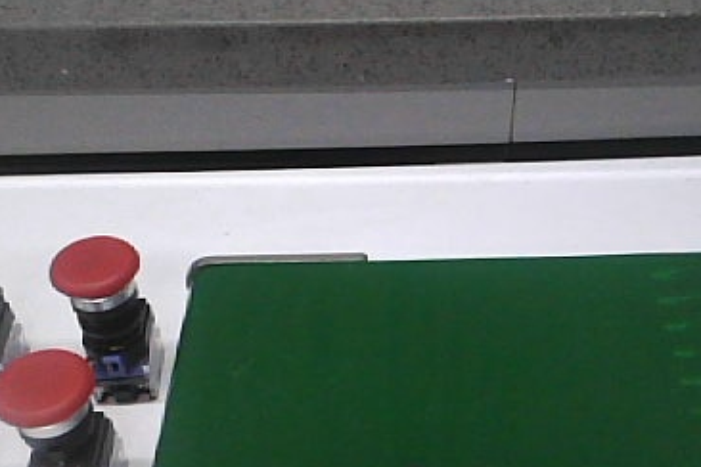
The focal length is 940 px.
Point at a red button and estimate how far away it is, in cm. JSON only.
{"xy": [94, 268], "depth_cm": 40.9}
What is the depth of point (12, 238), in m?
0.539
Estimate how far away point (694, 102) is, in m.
0.560
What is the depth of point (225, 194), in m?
0.564
